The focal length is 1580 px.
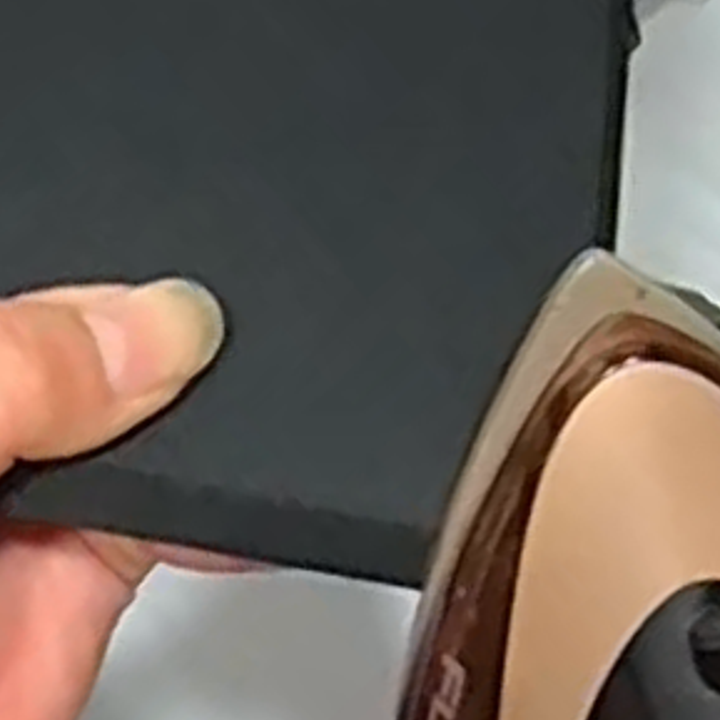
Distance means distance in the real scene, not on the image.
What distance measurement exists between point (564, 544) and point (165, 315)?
57mm

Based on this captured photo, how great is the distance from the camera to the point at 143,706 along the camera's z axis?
0.55 m

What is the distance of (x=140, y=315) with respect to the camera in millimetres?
197

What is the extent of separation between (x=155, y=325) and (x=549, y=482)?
53mm

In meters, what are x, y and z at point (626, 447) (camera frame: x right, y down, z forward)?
(0.030, 0.010, 0.178)

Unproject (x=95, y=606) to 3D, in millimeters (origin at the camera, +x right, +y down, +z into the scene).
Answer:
(-39, 37, 231)

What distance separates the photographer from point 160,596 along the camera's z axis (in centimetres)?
54.5

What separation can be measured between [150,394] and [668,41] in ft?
2.18

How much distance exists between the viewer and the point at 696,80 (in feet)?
2.61

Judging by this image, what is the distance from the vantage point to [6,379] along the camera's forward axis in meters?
0.18

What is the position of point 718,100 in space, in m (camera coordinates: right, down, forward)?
(0.175, -0.126, 0.791)

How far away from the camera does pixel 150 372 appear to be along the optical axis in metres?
0.20

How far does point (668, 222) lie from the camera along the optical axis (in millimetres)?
716

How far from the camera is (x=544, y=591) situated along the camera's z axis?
0.594 feet

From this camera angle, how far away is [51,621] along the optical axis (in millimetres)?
227
